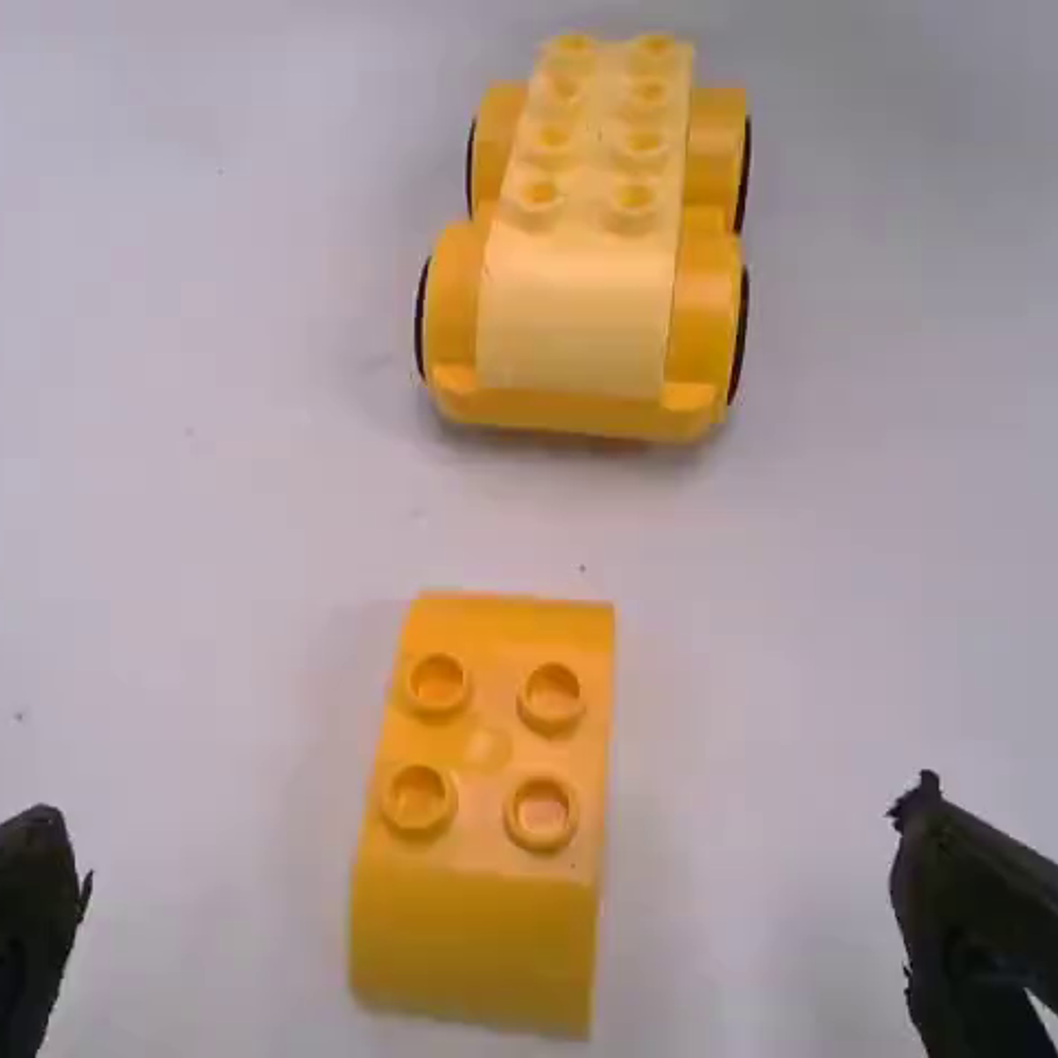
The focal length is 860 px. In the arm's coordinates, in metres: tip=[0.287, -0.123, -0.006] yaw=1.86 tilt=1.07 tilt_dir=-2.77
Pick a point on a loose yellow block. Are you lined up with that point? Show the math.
Loose yellow block: at (474, 929)
Spot straight below the gripper: (504, 883)
Error right in the picture ≈ -0.005 m
Error up in the picture ≈ -0.005 m
Picture right, in the arm's axes = (cos(yaw), sin(yaw)) = (cos(1.86), sin(1.86)) = (-0.285, 0.958)
Picture up, in the arm's axes = (-sin(yaw), cos(yaw)) = (-0.958, -0.285)
Move = error right × picture right + error up × picture up = -0.005 × (-0.285, 0.958) + (-0.005) × (-0.958, -0.285) = (0.006, -0.003) m
Goal = tip + move = (0.287, -0.123) + (0.006, -0.003) = (0.293, -0.126) m
Distance to move = √(0.006² + (-0.003)²) = 0.007 m
Lined up (within 0.02 m)? 0.007 < 0.02, so yes
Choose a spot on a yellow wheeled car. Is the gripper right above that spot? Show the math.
Yellow wheeled car: at (574, 309)
Spot straight below the gripper: (504, 883)
Error right in the picture ≈ 0.014 m
Error up in the picture ≈ 0.087 m
Picture right, in the arm's axes = (cos(yaw), sin(yaw)) = (cos(1.86), sin(1.86)) = (-0.285, 0.958)
Picture up, in the arm's axes = (-sin(yaw), cos(yaw)) = (-0.958, -0.285)
Move = error right × picture right + error up × picture up = 0.014 × (-0.285, 0.958) + 0.087 × (-0.958, -0.285) = (-0.087, -0.011) m
Goal = tip + move = (0.287, -0.123) + (-0.087, -0.011) = (0.200, -0.134) m
Distance to move = √((-0.087)² + (-0.011)²) = 0.088 m
Lined up (within 0.02 m)? 0.088 ≥ 0.02, so no
